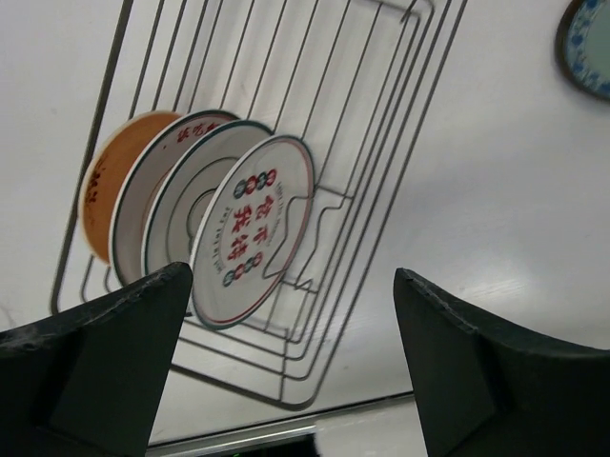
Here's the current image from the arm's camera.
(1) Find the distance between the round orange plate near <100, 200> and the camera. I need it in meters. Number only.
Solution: 0.30
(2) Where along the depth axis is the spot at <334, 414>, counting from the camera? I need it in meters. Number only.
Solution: 0.45
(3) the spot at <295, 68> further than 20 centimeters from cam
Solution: Yes.
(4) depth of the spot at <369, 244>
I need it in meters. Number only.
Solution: 0.42
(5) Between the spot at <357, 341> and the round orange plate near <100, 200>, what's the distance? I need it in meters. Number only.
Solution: 0.30
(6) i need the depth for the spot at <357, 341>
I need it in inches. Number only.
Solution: 17
